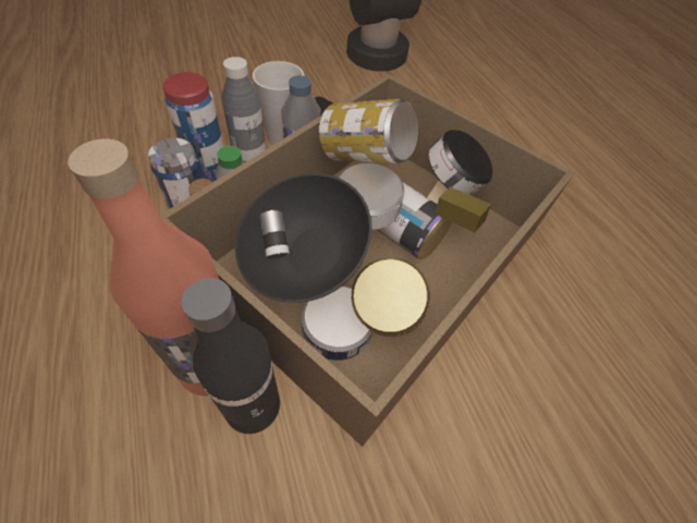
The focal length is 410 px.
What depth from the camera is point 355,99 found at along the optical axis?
1.892 feet

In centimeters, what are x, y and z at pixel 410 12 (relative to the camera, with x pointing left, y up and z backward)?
(-11.7, 47.2, -78.0)

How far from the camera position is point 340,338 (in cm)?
45.7

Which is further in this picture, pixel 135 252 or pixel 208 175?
pixel 208 175

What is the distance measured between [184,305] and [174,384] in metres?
0.24

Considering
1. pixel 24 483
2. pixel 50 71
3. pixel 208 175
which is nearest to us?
pixel 24 483

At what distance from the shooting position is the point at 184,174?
531mm

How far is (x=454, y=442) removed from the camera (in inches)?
17.23

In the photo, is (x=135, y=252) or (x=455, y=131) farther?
(x=455, y=131)

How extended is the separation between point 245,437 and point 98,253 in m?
0.32

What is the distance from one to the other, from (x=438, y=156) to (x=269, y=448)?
38.7 centimetres

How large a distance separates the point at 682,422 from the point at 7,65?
119.2 cm

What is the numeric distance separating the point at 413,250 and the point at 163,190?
340 mm

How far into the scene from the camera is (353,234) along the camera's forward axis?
0.47m

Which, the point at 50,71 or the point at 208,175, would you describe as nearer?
the point at 208,175

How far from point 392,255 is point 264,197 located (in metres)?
0.20

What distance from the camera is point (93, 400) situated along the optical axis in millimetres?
438

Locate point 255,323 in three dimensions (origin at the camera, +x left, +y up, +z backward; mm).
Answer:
(94, -62, -415)

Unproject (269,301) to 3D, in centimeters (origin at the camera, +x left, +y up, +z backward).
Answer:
(9.9, -5.0, -51.7)

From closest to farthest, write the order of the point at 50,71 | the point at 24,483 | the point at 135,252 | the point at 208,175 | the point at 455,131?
the point at 135,252
the point at 24,483
the point at 455,131
the point at 208,175
the point at 50,71

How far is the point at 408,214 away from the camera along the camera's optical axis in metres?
0.53

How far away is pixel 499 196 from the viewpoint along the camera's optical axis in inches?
23.95

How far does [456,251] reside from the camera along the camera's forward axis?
58.3cm
